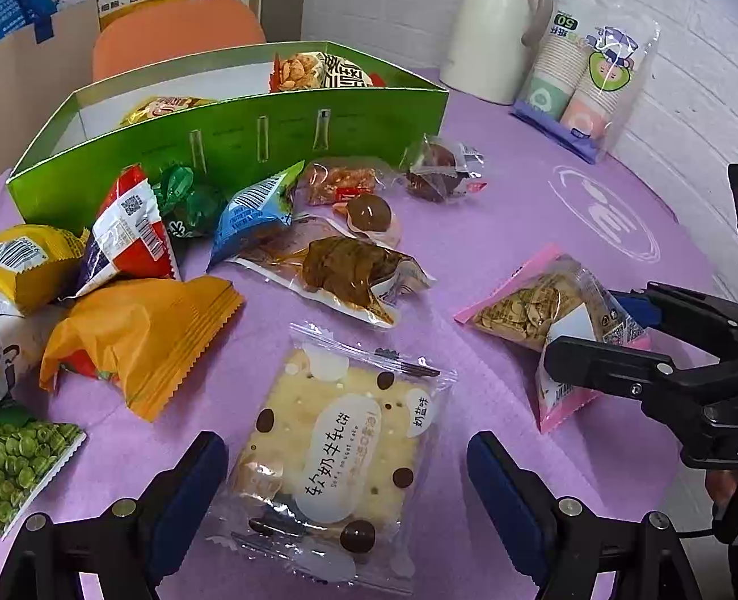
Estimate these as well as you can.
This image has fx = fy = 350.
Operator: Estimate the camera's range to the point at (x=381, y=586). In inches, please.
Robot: It's about 3.4 inches away.
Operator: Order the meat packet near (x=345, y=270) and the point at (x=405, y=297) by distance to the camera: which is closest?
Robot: The meat packet near (x=345, y=270) is closest.
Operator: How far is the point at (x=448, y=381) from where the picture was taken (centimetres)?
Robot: Looks like 14.2 centimetres.
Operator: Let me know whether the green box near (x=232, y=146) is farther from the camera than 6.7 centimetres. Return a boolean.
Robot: True
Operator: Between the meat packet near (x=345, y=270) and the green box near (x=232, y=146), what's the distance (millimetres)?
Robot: Approximately 100 millimetres.
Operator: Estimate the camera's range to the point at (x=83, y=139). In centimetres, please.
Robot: Close to 23.3 centimetres.
